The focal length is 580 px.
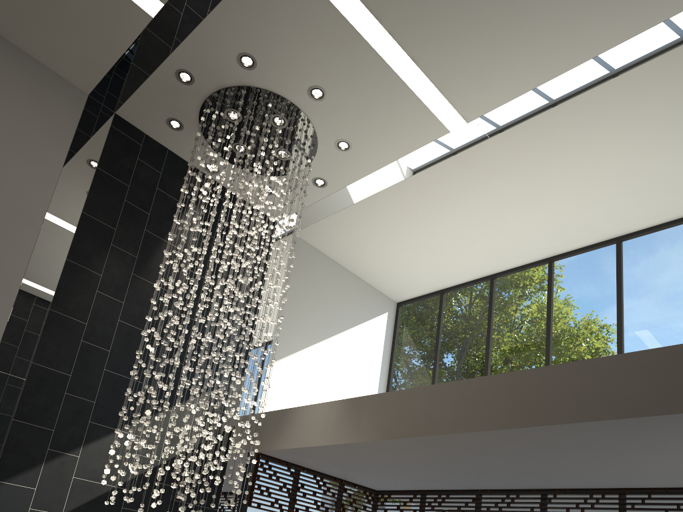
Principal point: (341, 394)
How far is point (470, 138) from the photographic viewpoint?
19.4 ft

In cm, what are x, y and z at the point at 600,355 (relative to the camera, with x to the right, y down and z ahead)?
(305, -45, 677)

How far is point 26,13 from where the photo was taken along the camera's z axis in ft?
17.3

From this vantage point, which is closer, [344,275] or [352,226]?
[352,226]

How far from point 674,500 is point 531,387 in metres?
2.37

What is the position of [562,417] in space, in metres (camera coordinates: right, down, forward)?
(1.67, 0.17, 4.35)

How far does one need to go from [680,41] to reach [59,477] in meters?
6.55

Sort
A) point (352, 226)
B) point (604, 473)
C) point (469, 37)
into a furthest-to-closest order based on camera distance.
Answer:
point (352, 226) > point (604, 473) > point (469, 37)

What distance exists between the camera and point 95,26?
529 cm

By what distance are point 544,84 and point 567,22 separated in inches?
23.7

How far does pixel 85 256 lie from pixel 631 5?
17.4 feet

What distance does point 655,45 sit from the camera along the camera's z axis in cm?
471

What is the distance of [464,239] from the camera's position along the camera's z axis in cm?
759

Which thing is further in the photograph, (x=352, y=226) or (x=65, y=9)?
(x=352, y=226)

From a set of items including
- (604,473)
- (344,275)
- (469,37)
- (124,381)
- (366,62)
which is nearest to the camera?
(469,37)

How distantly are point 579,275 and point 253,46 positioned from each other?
466cm

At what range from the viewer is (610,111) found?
17.6 ft

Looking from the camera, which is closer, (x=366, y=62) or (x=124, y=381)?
(x=366, y=62)

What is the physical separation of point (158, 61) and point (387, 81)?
2223 mm

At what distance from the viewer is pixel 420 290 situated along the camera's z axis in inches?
355

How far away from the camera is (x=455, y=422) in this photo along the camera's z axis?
5.03 meters

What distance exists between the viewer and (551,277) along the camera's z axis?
7.56m

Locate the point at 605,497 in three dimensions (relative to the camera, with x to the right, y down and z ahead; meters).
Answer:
(2.82, 1.10, 6.13)
